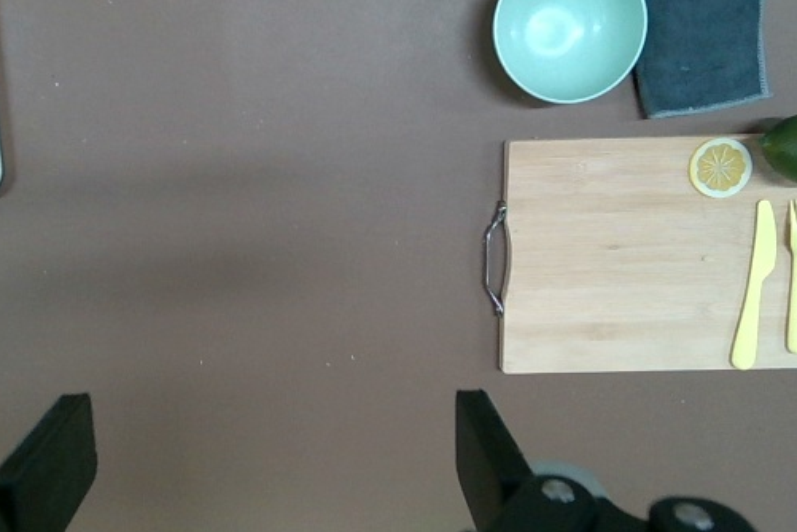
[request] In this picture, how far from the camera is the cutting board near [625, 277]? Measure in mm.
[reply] 606 millimetres or so.
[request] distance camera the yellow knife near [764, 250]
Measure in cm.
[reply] Approximately 59.9 centimetres.
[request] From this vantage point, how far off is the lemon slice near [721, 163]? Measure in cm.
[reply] The depth is 58.5 centimetres.
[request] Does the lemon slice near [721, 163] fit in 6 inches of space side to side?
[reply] Yes
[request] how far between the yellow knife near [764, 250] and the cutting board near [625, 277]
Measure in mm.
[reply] I get 137 millimetres.
